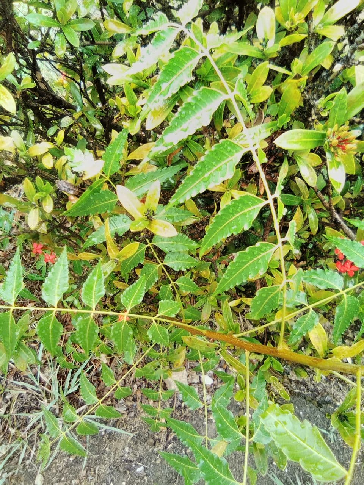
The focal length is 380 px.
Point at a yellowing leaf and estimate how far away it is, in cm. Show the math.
Pixel: (129, 202)
Endpoints: (117, 185), (141, 216)
Apparent span = √((141 - 117)² + (216 - 185)²) = 39 px
Actual span ≈ 3.7 cm
Depth = focal length × actual span / apparent span = 380 × 3.7 / 39 = 36.1 cm
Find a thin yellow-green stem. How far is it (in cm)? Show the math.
Pixel: (261, 174)
Endpoints: (185, 28), (280, 346)
Apparent span = √((280 - 185)² + (346 - 28)²) = 332 px
Actual span ≈ 24.5 cm
Depth = focal length × actual span / apparent span = 380 × 24.5 / 332 = 28.0 cm
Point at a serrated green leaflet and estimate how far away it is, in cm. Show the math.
Pixel: (302, 443)
Endpoints: (266, 410), (339, 479)
Apparent span = √((339 - 266)² + (479 - 410)²) = 100 px
Actual span ≈ 6.4 cm
Depth = focal length × actual span / apparent span = 380 × 6.4 / 100 = 24.3 cm
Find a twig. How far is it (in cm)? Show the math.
Pixel: (334, 215)
Endpoints: (313, 187), (354, 240)
Apparent span = √((354 - 313)² + (240 - 187)²) = 67 px
Actual span ≈ 7.2 cm
Depth = focal length × actual span / apparent span = 380 × 7.2 / 67 = 40.8 cm
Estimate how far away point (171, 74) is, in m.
0.28
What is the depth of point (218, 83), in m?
0.32
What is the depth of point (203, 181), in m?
0.27
